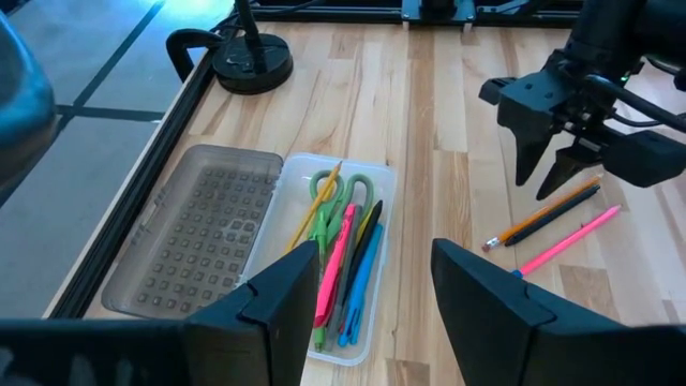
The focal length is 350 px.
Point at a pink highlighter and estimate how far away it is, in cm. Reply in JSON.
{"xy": [327, 288], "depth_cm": 32.6}
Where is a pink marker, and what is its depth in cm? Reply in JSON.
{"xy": [541, 258], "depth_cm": 36.3}
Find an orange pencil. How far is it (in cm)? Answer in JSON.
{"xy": [543, 210], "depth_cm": 39.8}
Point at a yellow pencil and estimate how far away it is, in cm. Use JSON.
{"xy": [329, 183], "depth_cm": 40.4}
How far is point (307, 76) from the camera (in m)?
0.564
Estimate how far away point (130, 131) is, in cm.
172.1
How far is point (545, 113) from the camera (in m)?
0.269
